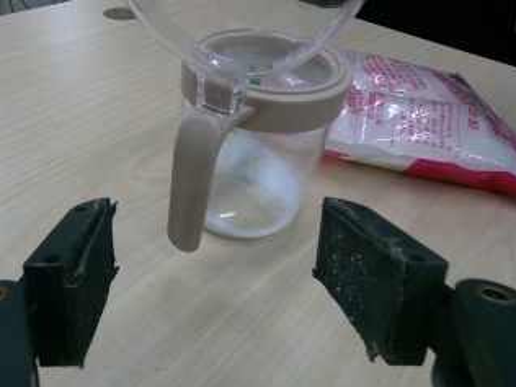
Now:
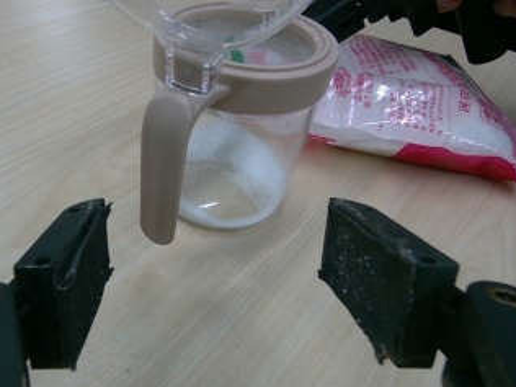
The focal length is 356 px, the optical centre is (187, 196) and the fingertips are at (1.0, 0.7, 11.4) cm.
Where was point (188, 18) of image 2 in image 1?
[213, 44]
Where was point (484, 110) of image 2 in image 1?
[492, 127]
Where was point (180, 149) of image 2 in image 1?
[209, 165]
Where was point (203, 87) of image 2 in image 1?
[231, 109]
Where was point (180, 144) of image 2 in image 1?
[210, 160]
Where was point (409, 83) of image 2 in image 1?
[419, 101]
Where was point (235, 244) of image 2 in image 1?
[254, 253]
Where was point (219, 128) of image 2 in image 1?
[239, 144]
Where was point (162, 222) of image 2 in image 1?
[189, 231]
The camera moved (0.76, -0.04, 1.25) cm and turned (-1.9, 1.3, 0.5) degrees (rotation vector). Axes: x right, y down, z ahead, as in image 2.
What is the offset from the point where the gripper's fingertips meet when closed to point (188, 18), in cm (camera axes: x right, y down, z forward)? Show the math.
Match in image 1: (213, 44)
Lens distortion: small
With the camera's turn undone = (213, 44) rotated by (1.9, -1.3, -0.5) degrees = (204, 30)
Shift in x = 204 - 188 = 16 px
Pixels from centre = 204 - 187 = 17 px
Depth = (focal length × move right - pixels from centre × move ahead) / shift = (356 × 0.76 - 17 × 1.25) / 16 = (270.56 - 21.25) / 16 = 249.31 / 16 = 15.6 cm
Right of the camera = (x - centre x) × depth / focal length = (188 - 187) × 15.6 / 356 = 0.0 cm
Down from the camera = (y - centre y) × depth / focal length = (18 - 196) × 15.6 / 356 = -7.8 cm
Offset = (right, down, depth) - fingertips = (0.0, -7.8, 15.6) - (1.0, 0.7, 11.4) = (-1.0, -8.5, 4.2) cm
Between the fingers? no
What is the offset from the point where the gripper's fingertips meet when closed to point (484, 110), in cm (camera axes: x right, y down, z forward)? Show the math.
Match in image 1: (492, 127)
Lens distortion: small
With the camera's turn undone = (492, 127) rotated by (1.9, -1.3, -0.5) degrees = (480, 113)
Shift in x = 480 - 484 = -4 px, too small to triangulate
Estimated depth ≈ 22.8 cm
Right of the camera ≈ 19.2 cm
Down from the camera ≈ -5.6 cm
Offset = (right, down, depth) - fingertips = (19.2, -5.6, 22.8) - (1.0, 0.7, 11.4) = (18.2, -6.3, 11.4) cm
Between the fingers? no
